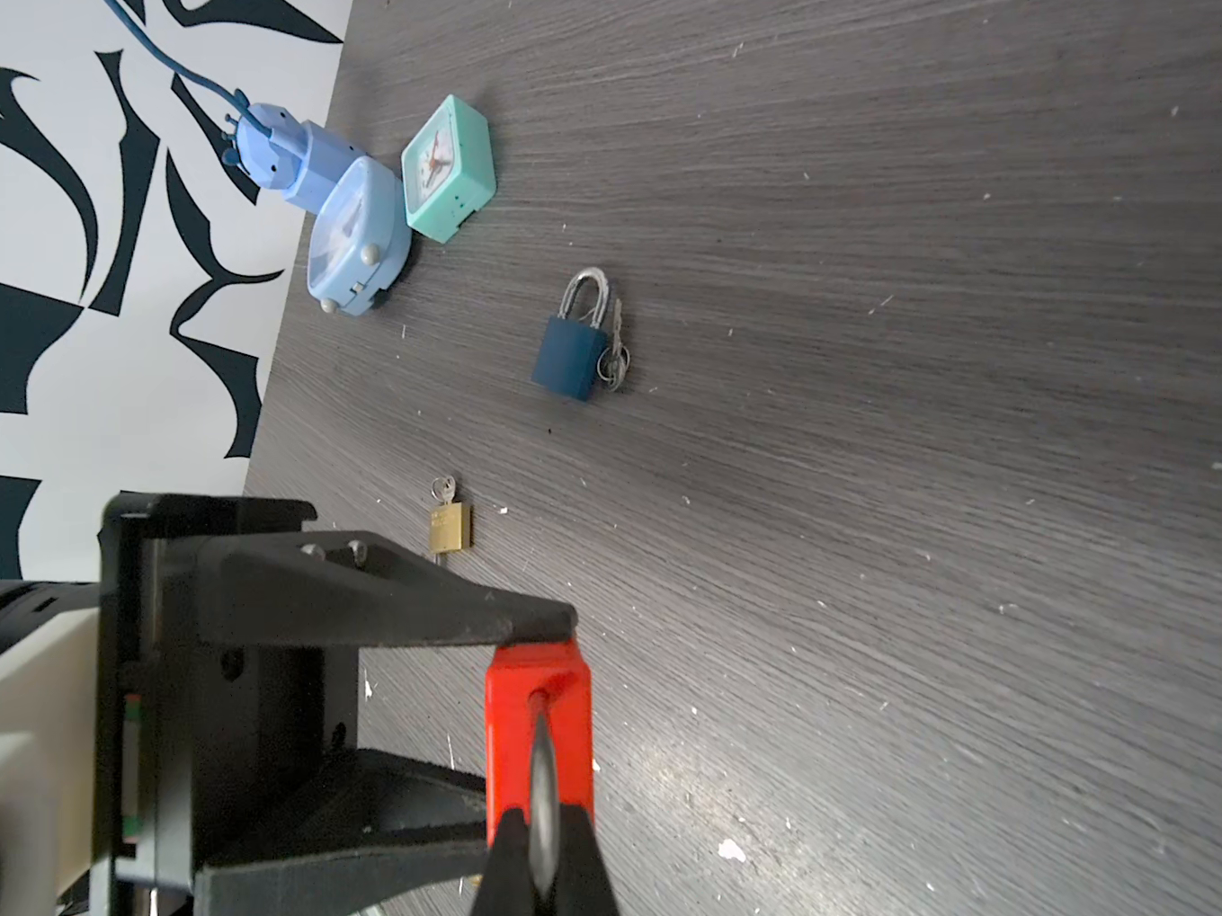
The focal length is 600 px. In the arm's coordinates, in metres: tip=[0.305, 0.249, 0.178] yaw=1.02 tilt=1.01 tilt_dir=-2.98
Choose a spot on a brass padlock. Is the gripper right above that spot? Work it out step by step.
Brass padlock: pixel (449, 524)
Going straight down, the gripper lands at: (882, 729)
Offset right in the image ≈ -0.229 m
Offset up in the image ≈ 0.094 m
Image right, in the arm's axes = (cos(yaw), sin(yaw)) = (cos(1.02), sin(1.02)) = (0.523, 0.852)
Image up, in the arm's axes = (-sin(yaw), cos(yaw)) = (-0.852, 0.523)
Move = offset right × image right + offset up × image up = -0.229 × (0.523, 0.852) + 0.094 × (-0.852, 0.523) = (-0.200, -0.146) m
New position = tip + move = (0.305, 0.249) + (-0.200, -0.146) = (0.105, 0.103) m
Distance to move = √((-0.200)² + (-0.146)²) = 0.248 m
Lined up (within 0.02 m)? 0.248 ≥ 0.02, so no
